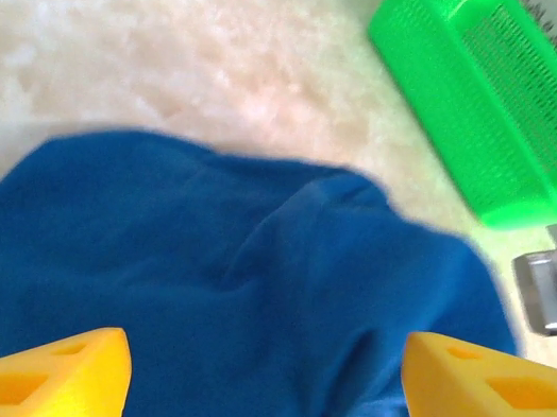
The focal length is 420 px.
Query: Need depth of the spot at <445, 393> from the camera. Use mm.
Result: 76 mm
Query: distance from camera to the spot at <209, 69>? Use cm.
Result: 36.5 cm
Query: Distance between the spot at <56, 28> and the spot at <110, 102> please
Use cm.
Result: 7.1 cm
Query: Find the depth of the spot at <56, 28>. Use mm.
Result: 301 mm
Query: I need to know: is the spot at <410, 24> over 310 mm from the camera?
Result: yes
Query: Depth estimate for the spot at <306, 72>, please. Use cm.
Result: 43.4 cm
